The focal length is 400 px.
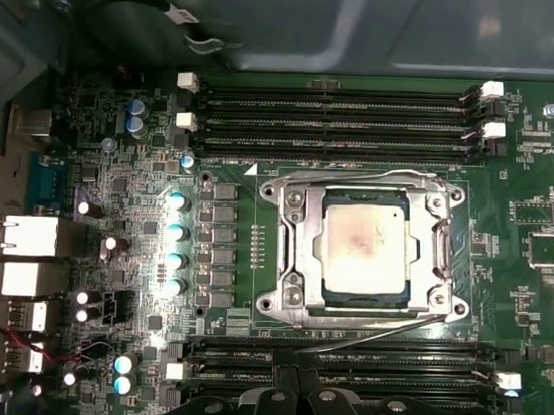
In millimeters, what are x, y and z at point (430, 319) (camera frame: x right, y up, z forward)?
(74, -54, 190)

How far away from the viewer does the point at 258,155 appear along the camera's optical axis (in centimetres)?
19.9

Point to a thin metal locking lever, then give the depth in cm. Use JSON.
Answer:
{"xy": [392, 331], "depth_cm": 18.9}

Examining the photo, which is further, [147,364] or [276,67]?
[276,67]

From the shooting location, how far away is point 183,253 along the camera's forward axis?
19.4 centimetres

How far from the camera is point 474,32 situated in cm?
17.3

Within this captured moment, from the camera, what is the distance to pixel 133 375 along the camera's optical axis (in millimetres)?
186

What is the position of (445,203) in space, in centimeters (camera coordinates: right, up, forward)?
(8.3, 0.2, 19.6)

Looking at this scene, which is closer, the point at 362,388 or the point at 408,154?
the point at 362,388

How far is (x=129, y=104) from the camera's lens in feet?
0.643

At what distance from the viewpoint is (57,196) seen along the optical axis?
193 mm

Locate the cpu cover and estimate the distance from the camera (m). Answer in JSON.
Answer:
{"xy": [294, 247], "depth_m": 0.191}

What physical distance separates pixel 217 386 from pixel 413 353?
94mm

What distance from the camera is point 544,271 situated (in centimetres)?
19.7

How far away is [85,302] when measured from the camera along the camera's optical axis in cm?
17.9

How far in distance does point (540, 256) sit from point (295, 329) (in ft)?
0.421

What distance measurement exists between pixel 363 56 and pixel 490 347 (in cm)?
15.1

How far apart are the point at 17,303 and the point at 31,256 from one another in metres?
0.025
